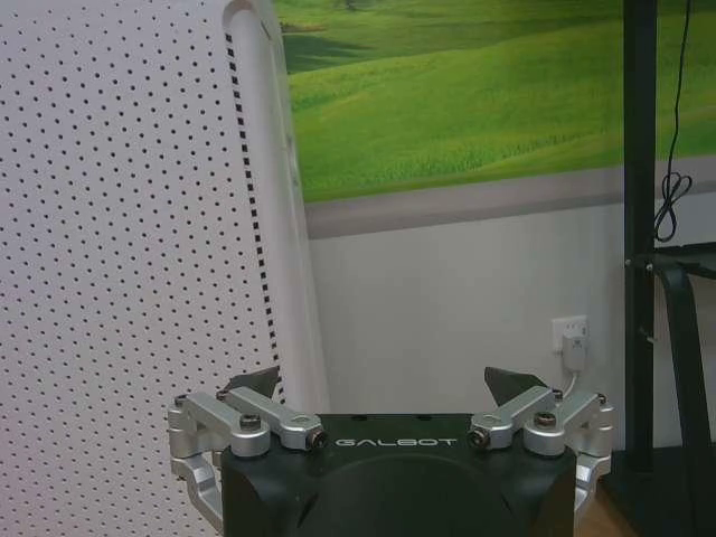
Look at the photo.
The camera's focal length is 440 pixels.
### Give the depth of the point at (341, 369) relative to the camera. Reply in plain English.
Approximately 1.084 meters.

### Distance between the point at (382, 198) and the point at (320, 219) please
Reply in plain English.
Looks like 0.149 meters.

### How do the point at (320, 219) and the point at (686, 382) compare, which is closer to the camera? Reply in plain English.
Going with the point at (686, 382).

